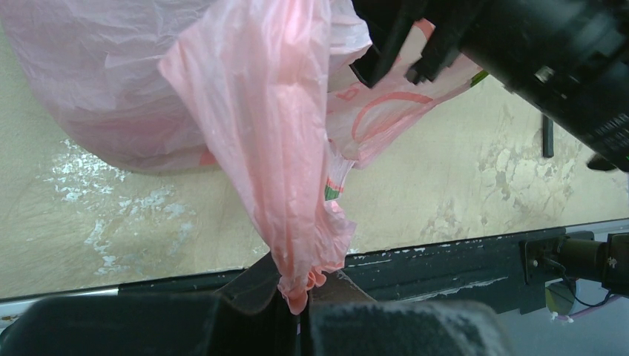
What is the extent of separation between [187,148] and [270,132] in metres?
0.228

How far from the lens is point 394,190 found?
406mm

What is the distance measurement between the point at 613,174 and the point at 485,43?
0.709 meters

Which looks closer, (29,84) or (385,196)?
(29,84)

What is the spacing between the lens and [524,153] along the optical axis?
1.714ft

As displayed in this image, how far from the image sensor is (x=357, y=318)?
0.032 meters

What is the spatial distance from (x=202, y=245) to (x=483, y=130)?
16.78 inches

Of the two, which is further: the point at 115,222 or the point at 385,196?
the point at 385,196

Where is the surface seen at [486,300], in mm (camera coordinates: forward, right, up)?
(457, 242, -174)

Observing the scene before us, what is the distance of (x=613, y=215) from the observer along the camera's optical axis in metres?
0.632

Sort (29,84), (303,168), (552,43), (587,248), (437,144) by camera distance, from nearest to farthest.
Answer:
(303,168)
(552,43)
(29,84)
(437,144)
(587,248)

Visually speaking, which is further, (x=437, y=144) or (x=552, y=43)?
(x=437, y=144)

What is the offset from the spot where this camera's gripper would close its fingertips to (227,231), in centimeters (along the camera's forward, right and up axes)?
(16.8, -8.4, -2.6)

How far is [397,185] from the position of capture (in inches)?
16.10

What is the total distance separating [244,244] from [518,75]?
0.881 feet

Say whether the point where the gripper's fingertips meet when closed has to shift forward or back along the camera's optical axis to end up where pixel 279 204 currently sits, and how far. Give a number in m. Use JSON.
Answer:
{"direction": "back", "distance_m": 0.066}

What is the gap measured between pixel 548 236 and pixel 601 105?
1.597ft

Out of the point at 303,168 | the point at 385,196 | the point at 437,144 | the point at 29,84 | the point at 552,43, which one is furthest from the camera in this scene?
the point at 437,144

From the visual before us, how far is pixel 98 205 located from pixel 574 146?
0.739 metres

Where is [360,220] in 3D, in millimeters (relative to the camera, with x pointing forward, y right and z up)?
(383, 50, -48)

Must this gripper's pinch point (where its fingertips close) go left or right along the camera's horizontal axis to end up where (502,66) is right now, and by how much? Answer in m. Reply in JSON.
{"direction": "right", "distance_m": 0.099}

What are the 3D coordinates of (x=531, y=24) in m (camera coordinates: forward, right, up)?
(0.139, 0.094, 0.069)

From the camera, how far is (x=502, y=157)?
0.498 meters

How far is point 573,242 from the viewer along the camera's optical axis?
20.06 inches

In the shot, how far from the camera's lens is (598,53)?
13.3cm

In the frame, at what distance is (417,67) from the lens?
0.182 metres

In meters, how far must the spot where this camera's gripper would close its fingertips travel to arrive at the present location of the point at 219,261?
0.195
